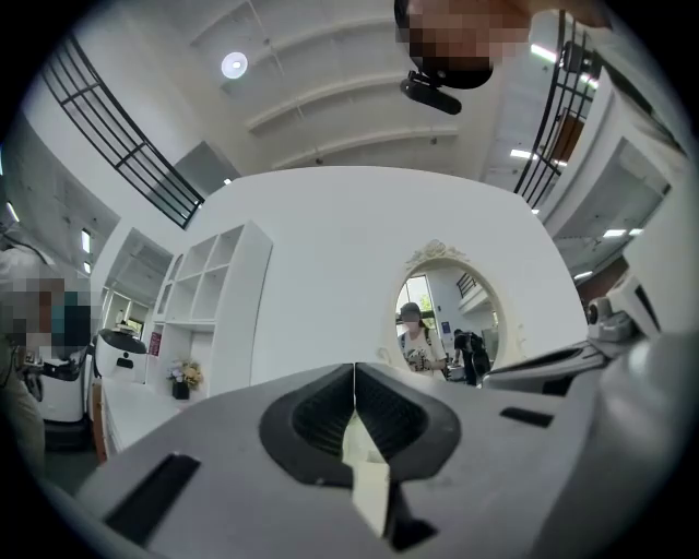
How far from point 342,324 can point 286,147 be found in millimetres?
5240

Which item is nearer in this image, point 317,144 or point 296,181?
point 296,181

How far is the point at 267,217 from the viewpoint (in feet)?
4.18

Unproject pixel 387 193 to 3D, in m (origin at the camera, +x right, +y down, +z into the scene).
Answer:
(0.246, -0.595, 1.033)

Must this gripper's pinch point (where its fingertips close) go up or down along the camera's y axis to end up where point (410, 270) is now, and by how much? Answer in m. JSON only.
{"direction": "up", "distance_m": 0.099}

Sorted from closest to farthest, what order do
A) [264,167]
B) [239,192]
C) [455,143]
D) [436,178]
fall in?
[436,178] < [239,192] < [455,143] < [264,167]

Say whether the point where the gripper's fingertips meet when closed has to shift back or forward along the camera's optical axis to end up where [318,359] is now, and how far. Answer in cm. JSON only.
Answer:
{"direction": "forward", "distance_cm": 57.5}

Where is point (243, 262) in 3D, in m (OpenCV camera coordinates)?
(-0.597, -0.099, 0.809)

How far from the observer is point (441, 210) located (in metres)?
0.86

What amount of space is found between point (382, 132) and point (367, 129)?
405 mm

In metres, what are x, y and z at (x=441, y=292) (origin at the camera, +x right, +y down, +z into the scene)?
(0.419, 0.054, 0.704)

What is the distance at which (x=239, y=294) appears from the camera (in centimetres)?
75.9

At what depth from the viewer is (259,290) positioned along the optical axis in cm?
91.4

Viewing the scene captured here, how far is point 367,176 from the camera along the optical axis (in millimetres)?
1195

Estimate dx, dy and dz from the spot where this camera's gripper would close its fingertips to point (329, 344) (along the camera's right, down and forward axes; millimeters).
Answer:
(-106, 234, 593)

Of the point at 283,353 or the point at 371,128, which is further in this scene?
the point at 371,128

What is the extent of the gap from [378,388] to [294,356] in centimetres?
75.8

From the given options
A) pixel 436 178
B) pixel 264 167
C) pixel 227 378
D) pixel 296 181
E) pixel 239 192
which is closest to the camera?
pixel 227 378

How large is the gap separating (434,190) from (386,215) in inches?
16.02

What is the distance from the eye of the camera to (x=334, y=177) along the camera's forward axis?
1.30 meters

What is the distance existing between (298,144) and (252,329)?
498.7cm

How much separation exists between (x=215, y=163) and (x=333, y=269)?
463.7cm

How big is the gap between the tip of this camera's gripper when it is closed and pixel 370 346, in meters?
0.60

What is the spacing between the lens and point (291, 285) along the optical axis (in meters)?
0.90

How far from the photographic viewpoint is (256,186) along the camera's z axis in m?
1.71

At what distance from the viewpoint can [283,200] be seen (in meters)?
1.34
